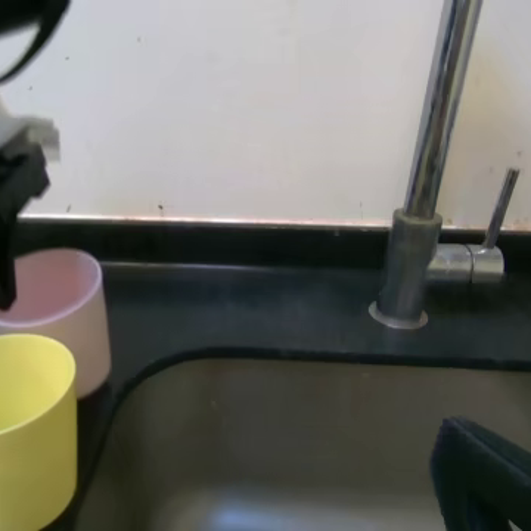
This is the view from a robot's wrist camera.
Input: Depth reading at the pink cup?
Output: around 28.3 centimetres
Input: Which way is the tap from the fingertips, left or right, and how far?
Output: right: 16.4 centimetres
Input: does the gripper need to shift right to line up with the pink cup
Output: no
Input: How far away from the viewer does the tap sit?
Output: around 36.3 centimetres
